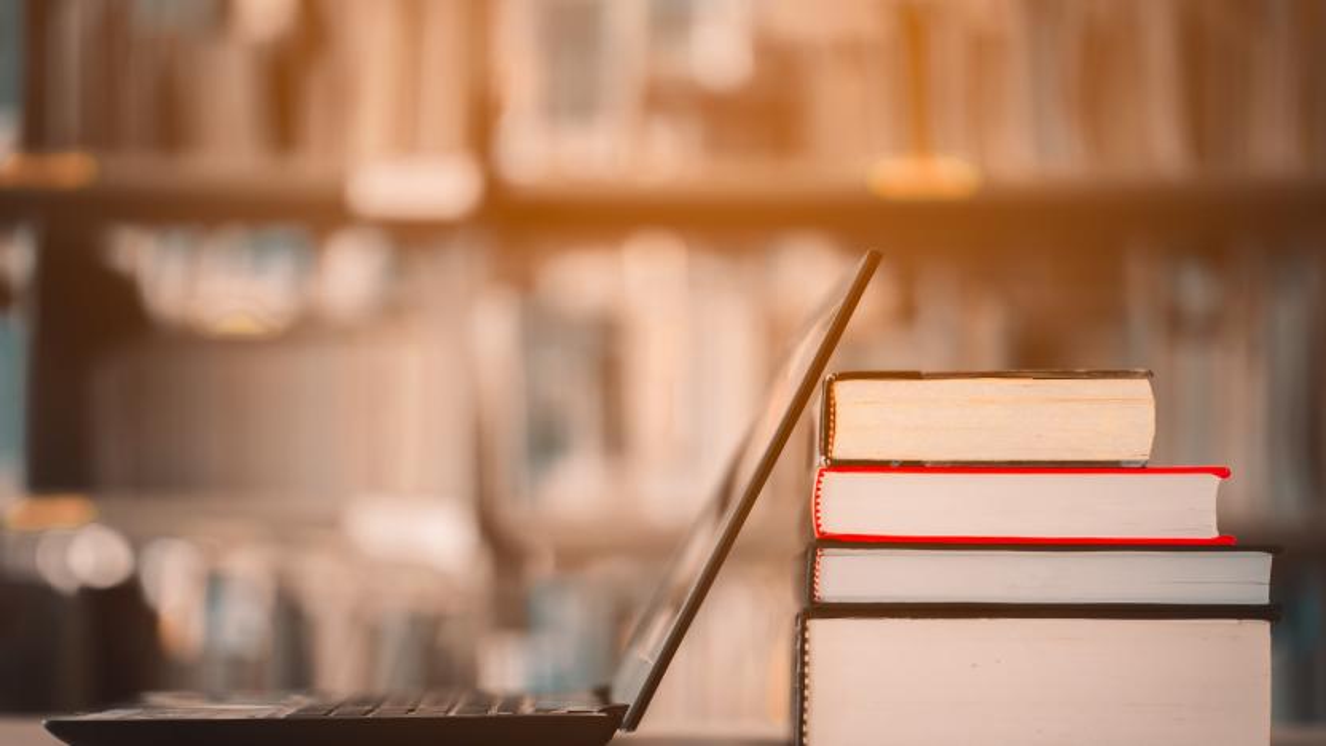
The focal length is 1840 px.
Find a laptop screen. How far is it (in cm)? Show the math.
Location: (735, 501)
Edges: (625, 726), (869, 252)
Span in pixels = sqrt((869 - 625)^2 + (726 - 252)^2) = 533 px
Physical span: about 22.9 cm
Depth = focal length * physical span / span in pixels = 1840 * 22.9 / 533 = 79.1 cm
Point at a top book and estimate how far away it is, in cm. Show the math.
Location: (988, 418)
Edges: (823, 418), (1154, 415)
Span in pixels = sqrt((1154 - 823)^2 + (418 - 415)^2) = 331 px
Physical span: about 13.6 cm
Depth = focal length * physical span / span in pixels = 1840 * 13.6 / 331 = 75.6 cm
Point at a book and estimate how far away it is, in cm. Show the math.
Location: (1036, 573)
Edges: (807, 573), (1269, 576)
Span in pixels = sqrt((1269 - 807)^2 + (576 - 573)^2) = 462 px
Physical span: about 18.5 cm
Depth = focal length * physical span / span in pixels = 1840 * 18.5 / 462 = 73.7 cm
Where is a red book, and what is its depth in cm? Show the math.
Location: (1019, 504)
Edges: (815, 504), (1213, 507)
Span in pixels = sqrt((1213 - 815)^2 + (507 - 504)^2) = 398 px
Physical span: about 16.2 cm
Depth = focal length * physical span / span in pixels = 1840 * 16.2 / 398 = 74.9 cm
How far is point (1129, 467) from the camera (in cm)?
75.0
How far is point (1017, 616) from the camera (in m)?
0.74
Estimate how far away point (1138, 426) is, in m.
0.76
